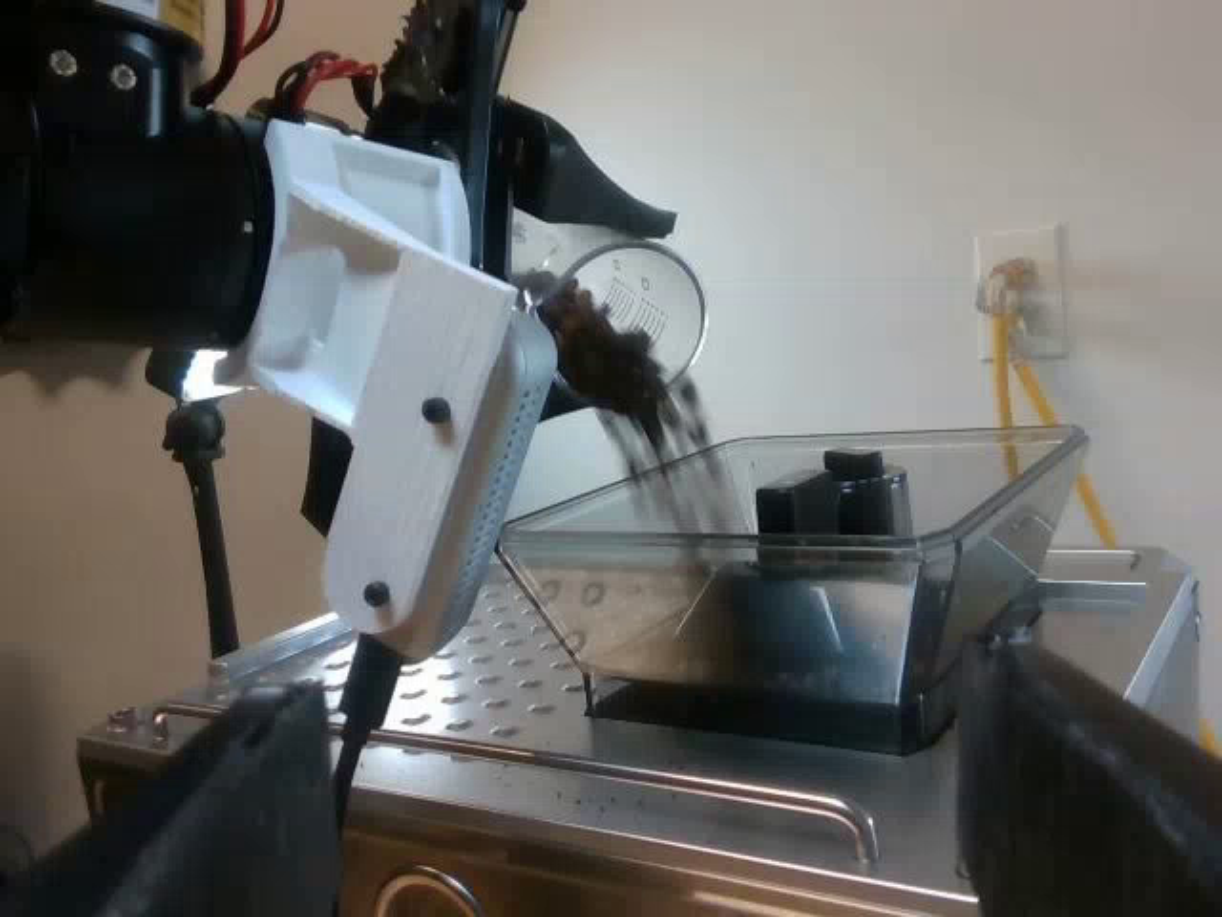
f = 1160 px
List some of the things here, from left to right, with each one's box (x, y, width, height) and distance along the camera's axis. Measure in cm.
1. stainless steel espresso machine: [80, 428, 1119, 489]; 33.3 cm
2. black stand: [162, 401, 77, 256]; 109.0 cm
3. white wall outlet: [976, 225, 93, 136]; 103.9 cm
4. yellow cable: [991, 315, 29, 166]; 104.6 cm
5. yellow cable: [1014, 363, 103, 185]; 103.3 cm

